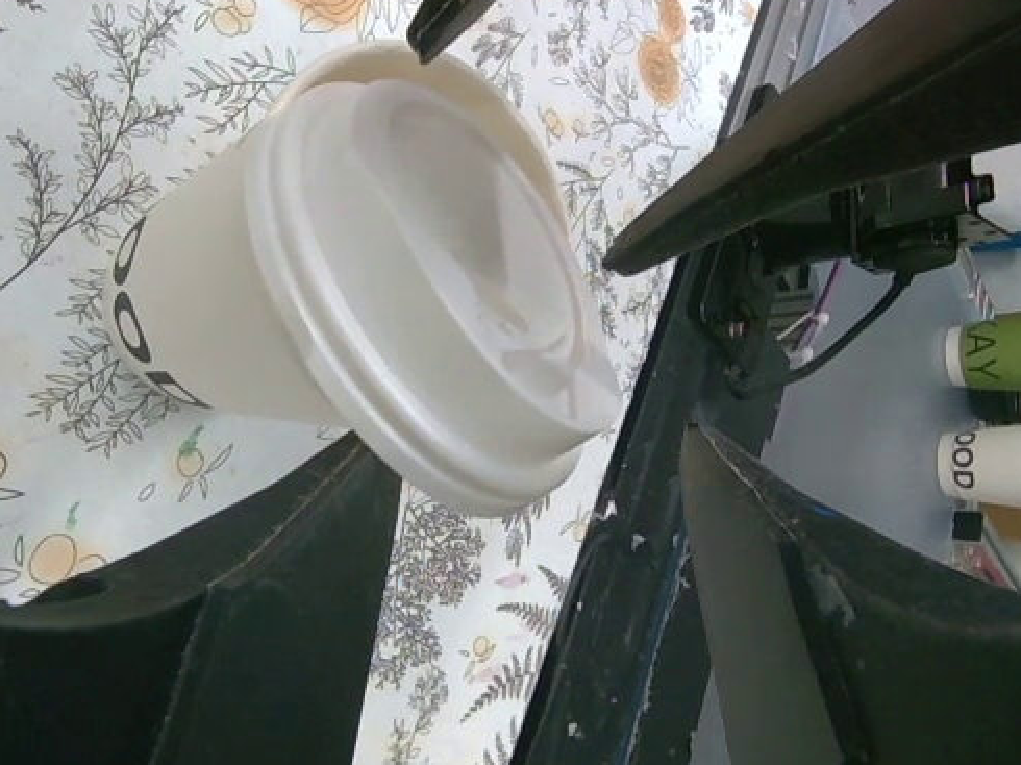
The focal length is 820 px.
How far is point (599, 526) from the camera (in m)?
0.387
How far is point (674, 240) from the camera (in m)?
0.133
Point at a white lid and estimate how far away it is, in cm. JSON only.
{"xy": [424, 278], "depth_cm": 12.1}
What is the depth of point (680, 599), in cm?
42.4
